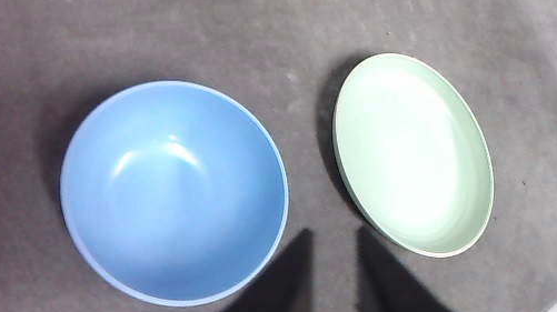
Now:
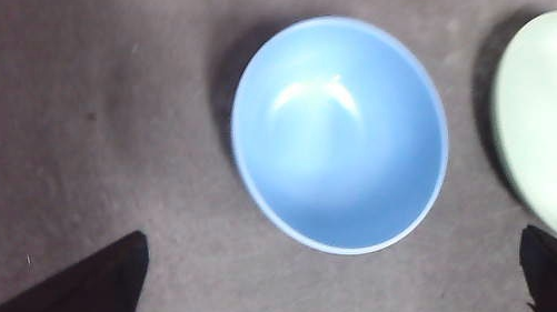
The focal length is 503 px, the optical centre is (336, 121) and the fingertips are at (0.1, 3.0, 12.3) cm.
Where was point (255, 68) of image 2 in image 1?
[80, 140]
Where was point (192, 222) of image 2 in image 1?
[37, 306]
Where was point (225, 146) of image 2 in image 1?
[63, 224]
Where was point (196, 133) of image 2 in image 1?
[31, 214]
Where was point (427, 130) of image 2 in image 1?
[268, 176]
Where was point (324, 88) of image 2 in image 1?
[164, 149]
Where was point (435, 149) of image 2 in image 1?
[276, 193]
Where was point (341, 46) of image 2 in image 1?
[174, 106]
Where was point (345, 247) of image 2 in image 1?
[197, 297]
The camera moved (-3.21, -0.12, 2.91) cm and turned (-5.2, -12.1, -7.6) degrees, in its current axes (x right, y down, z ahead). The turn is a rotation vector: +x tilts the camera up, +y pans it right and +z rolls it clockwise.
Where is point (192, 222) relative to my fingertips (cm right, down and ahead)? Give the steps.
Same point in image 1: (37, 306)
Lens distortion: small
Corrected for the turn = (37, 306) rotated by (5.2, 12.1, 7.6) degrees = (156, 211)
Shift in x = 156 − 192 = -36 px
Pixels from centre = 156 − 336 = -180 px
Depth = (focal length × move right − pixels from centre × move ahead) ÷ shift = (503 × (-3.21) − (-180) × 2.91) ÷ (-36) = (-1614.63 − (-523.8)) ÷ (-36) = -1090.83 ÷ (-36) = 30.3 cm
Right of the camera = (x − centre x) × depth ÷ focal length = (192 − 336) × 30.3 ÷ 503 = -8.7 cm
Down from the camera = (y − centre y) × depth ÷ focal length = (222 − 121) × 30.3 ÷ 503 = 6.1 cm
Offset = (right, down, depth) − fingertips = (-8.7, 6.1, 30.3) − (0.1, 3.0, 12.3) = (-8.8, 3.1, 18.0) cm
If I closed now, would that point be between the fingertips? no
